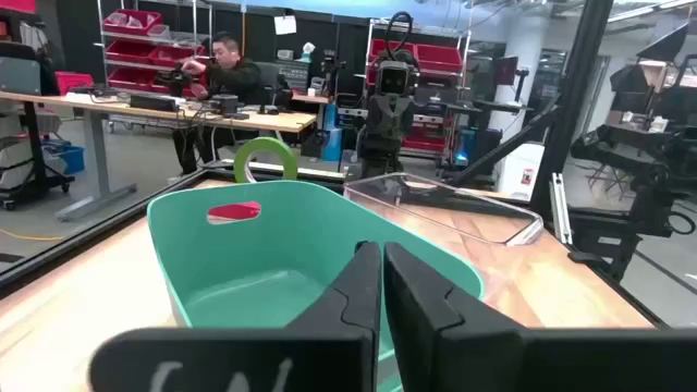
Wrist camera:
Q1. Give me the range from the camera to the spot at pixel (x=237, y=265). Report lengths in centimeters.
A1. 43.1 centimeters

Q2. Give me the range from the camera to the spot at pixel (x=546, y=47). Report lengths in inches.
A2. 171.6 inches

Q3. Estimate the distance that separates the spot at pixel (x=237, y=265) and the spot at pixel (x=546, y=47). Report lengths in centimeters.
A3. 509.3 centimeters

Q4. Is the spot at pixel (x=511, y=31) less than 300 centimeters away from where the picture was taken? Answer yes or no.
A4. no

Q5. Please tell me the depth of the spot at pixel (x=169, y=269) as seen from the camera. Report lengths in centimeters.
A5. 36.4 centimeters

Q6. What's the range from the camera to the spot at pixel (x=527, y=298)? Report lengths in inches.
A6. 18.0 inches

